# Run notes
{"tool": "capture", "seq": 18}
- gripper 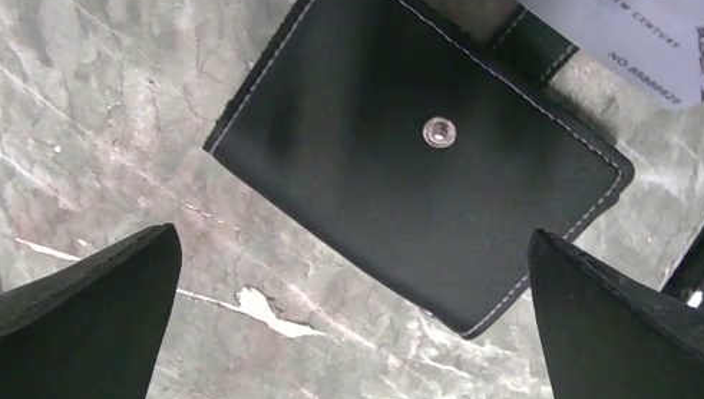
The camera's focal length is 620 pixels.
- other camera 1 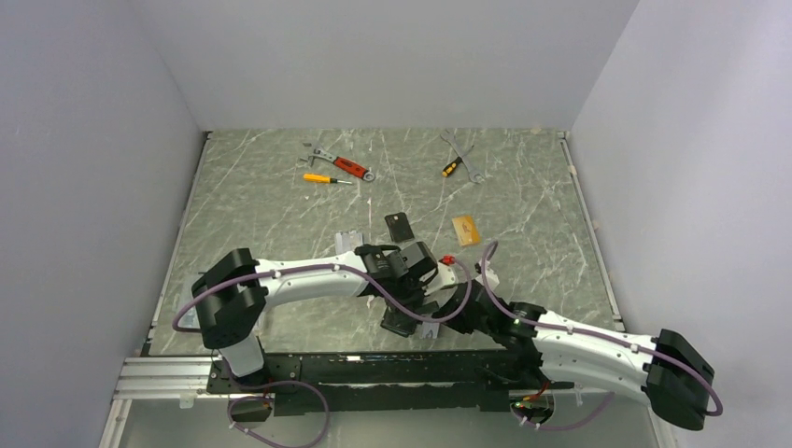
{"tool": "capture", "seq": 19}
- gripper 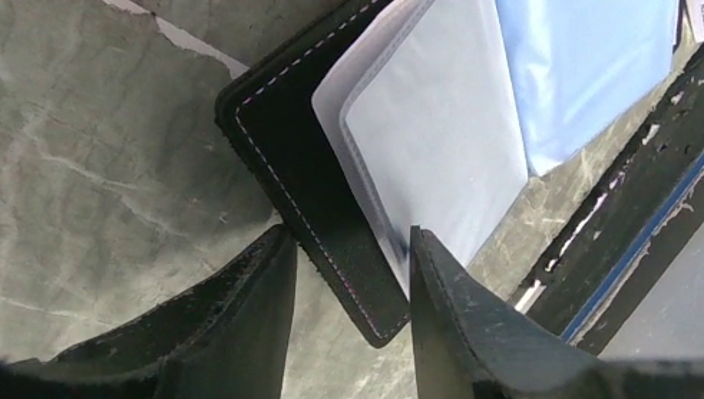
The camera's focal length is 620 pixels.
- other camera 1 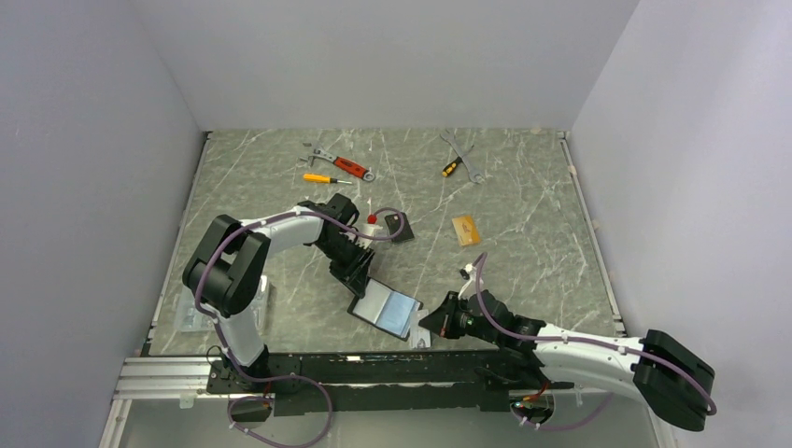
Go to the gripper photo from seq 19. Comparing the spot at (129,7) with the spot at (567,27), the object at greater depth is the spot at (567,27).
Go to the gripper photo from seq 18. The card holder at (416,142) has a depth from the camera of 17.4cm.
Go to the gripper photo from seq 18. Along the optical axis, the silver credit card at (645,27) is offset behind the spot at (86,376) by 4.3cm.
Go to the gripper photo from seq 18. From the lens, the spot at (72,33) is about 18.8cm away.
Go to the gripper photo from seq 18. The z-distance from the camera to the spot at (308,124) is 17.5cm.
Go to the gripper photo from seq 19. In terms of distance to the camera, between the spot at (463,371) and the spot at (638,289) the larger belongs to the spot at (638,289).
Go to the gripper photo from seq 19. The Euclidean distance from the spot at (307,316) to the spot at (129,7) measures 10.9cm.
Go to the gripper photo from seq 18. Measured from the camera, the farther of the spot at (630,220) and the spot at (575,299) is the spot at (630,220).
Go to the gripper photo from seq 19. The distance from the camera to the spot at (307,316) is 19.1cm.
